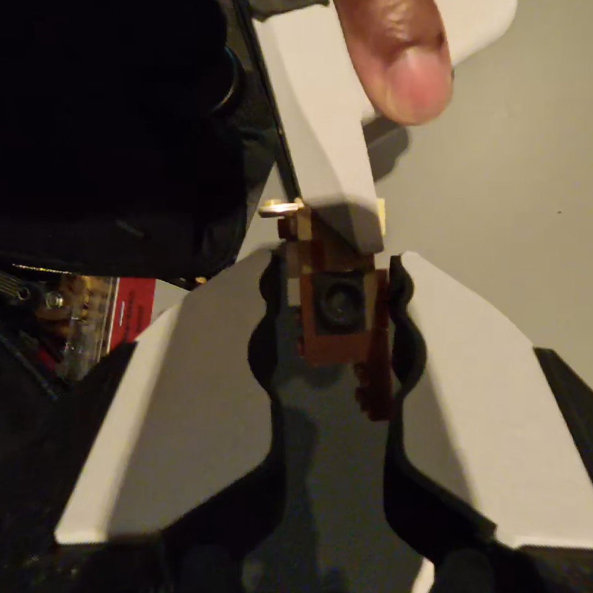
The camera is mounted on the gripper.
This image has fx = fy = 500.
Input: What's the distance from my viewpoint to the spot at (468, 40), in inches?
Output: ~4.2 inches
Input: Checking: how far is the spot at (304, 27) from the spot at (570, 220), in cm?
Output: ~20.8 centimetres
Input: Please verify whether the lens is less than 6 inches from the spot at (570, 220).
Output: no
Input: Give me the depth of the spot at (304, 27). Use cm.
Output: ~9.8 centimetres
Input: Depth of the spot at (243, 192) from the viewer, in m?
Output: ~0.289 metres
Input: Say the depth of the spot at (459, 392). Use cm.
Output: ~8.2 centimetres
